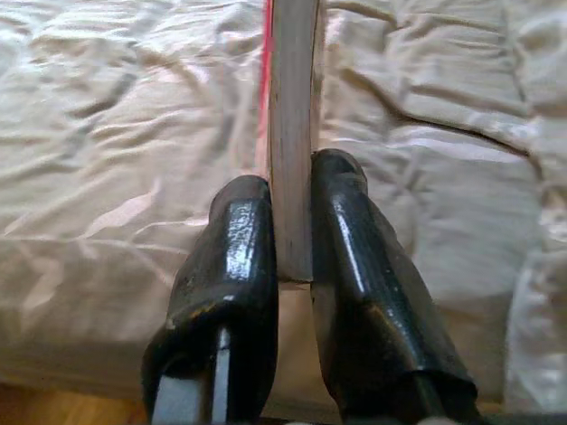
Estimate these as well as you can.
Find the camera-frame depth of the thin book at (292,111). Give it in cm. 7.8
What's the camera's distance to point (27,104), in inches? 14.2
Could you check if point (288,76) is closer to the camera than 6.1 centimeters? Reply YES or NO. NO
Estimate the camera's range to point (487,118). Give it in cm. 30.4
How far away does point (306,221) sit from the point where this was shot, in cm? 8.0
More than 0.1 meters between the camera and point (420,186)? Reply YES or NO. YES
